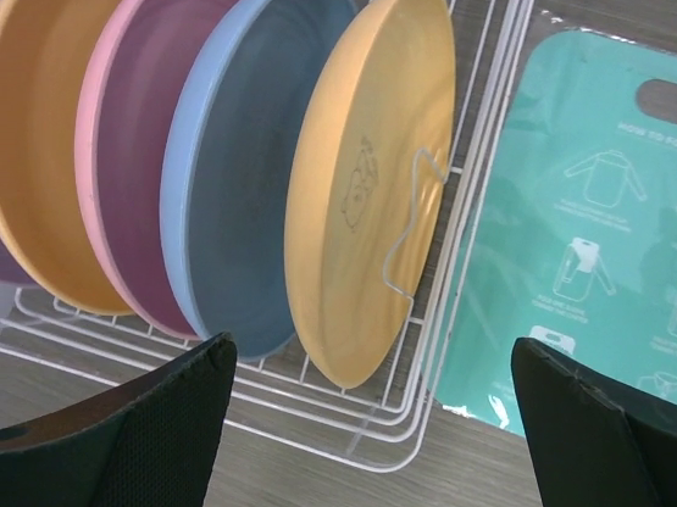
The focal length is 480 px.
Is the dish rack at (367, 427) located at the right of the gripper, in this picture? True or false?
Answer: false
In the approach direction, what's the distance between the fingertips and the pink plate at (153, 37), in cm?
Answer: roughly 11.9 cm
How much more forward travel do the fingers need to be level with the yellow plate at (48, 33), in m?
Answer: roughly 0.130 m
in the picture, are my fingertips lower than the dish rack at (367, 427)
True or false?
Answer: false
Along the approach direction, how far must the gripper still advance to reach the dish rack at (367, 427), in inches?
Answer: roughly 2.4 in
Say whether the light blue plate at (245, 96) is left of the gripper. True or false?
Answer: true
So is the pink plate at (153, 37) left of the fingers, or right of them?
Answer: left
